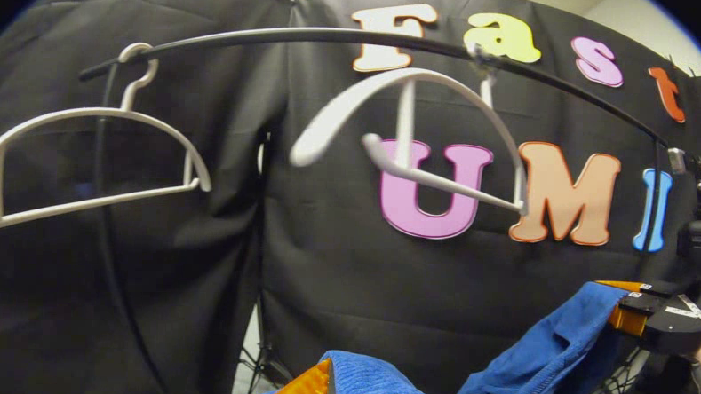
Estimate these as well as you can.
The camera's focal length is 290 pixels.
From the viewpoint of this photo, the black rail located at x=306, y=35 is 21.5 cm away.
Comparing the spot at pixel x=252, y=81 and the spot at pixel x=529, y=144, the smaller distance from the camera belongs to the spot at pixel x=529, y=144.
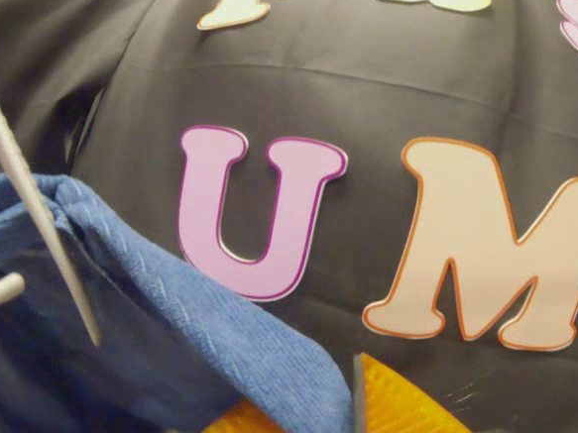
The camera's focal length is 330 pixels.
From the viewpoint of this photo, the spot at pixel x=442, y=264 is 35.7 cm away.
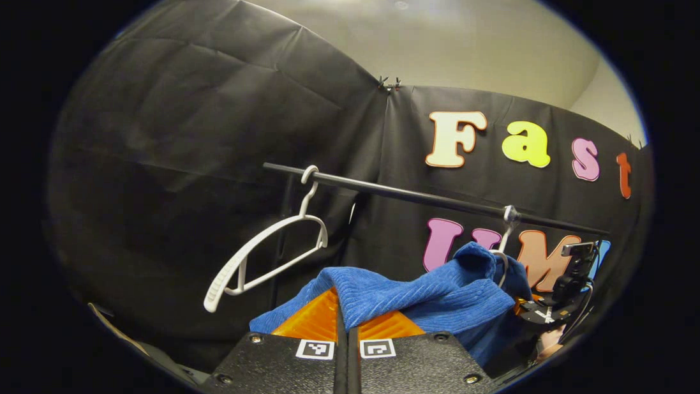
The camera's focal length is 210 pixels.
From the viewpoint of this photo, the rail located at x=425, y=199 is 28.7 cm away.
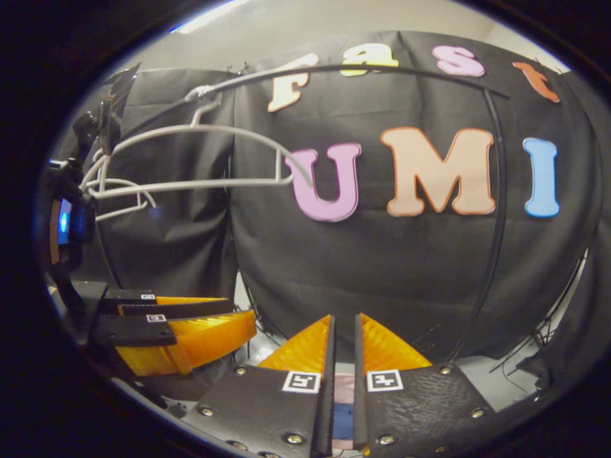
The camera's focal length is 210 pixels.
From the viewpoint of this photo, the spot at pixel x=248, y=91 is 84.7 cm away.
